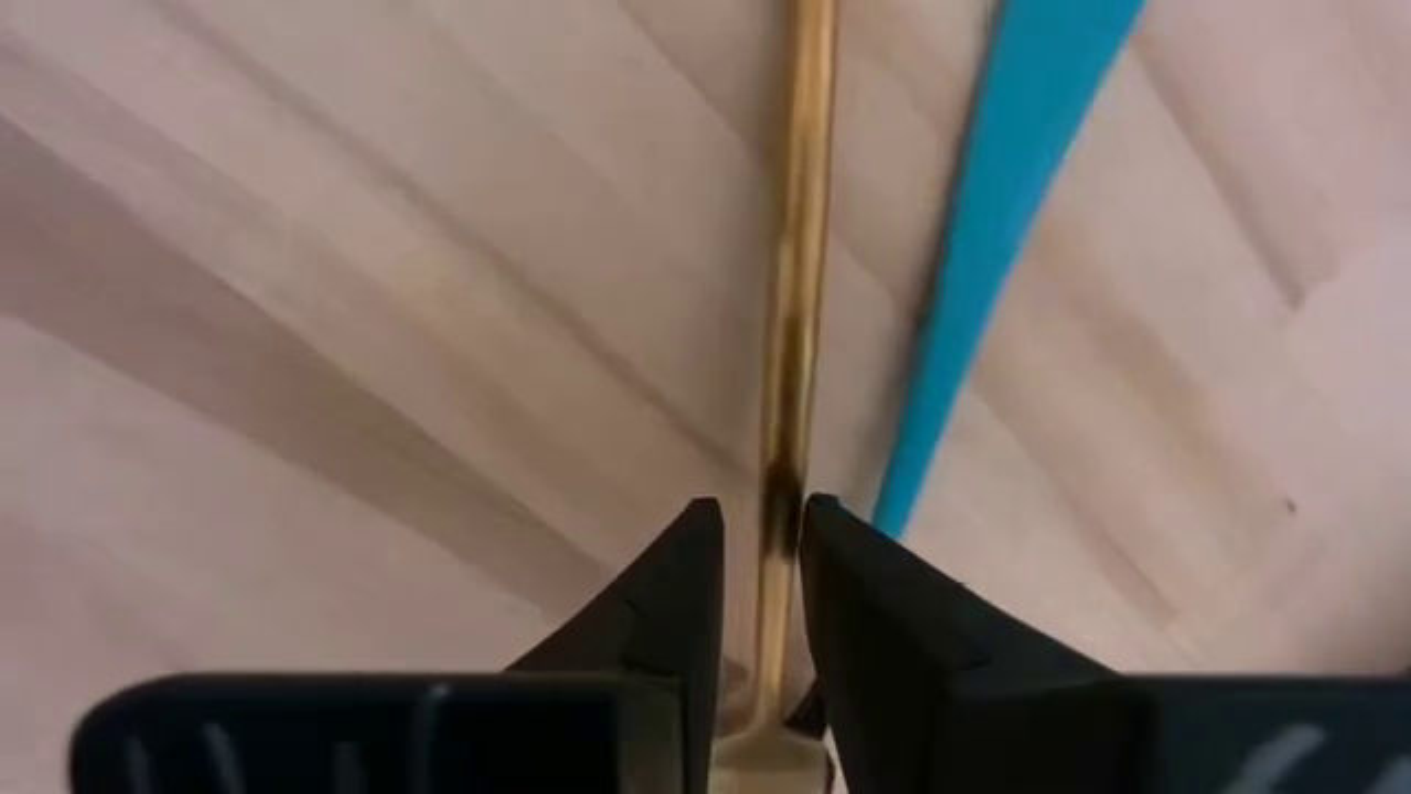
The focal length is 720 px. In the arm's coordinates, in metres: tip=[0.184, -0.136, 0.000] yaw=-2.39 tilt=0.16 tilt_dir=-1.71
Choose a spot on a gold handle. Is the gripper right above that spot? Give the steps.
Gold handle: pixel (783, 473)
Where the gripper would land: (760, 502)
Error right in the image ~ 0.003 m
Error up in the image ~ 0.005 m
Image right, in the arm's axes = (cos(yaw), sin(yaw)) = (cos(-2.39), sin(-2.39)) = (-0.731, -0.683)
Image up, in the arm's axes = (-sin(yaw), cos(yaw)) = (0.683, -0.731)
Move = error right * image right + error up * image up = 0.003 * (-0.731, -0.683) + 0.005 * (0.683, -0.731) = (0.001, -0.006) m
New position = tip + move = (0.184, -0.136) + (0.001, -0.006) = (0.185, -0.142) m
Distance to move = sqrt(0.001**2 + (-0.006)**2) = 0.006 m
Lined up (within 0.02 m)? 0.006 < 0.02, so yes
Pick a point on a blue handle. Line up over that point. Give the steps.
Blue handle: pixel (993, 245)
Where the gripper would land: (760, 502)
Error right in the image ~ 0.038 m
Error up in the image ~ 0.040 m
Image right, in the arm's axes = (cos(yaw), sin(yaw)) = (cos(-2.39), sin(-2.39)) = (-0.731, -0.683)
Image up, in the arm's axes = (-sin(yaw), cos(yaw)) = (0.683, -0.731)
Move = error right * image right + error up * image up = 0.038 * (-0.731, -0.683) + 0.040 * (0.683, -0.731) = (0.000, -0.055) m
New position = tip + move = (0.184, -0.136) + (0.000, -0.055) = (0.184, -0.191) m
Distance to move = sqrt(0.000**2 + (-0.055)**2) = 0.055 m
Lined up before the move (within 0.02 m)? 0.055 >= 0.02, so no
